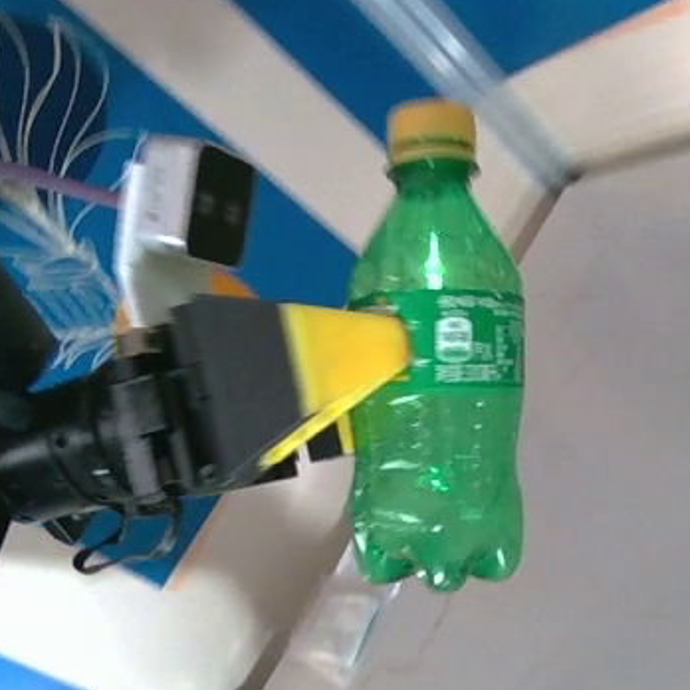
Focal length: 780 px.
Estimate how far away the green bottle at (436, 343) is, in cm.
25.8
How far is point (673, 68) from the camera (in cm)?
71.3
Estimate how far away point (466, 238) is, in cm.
25.1
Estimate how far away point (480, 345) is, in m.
0.25
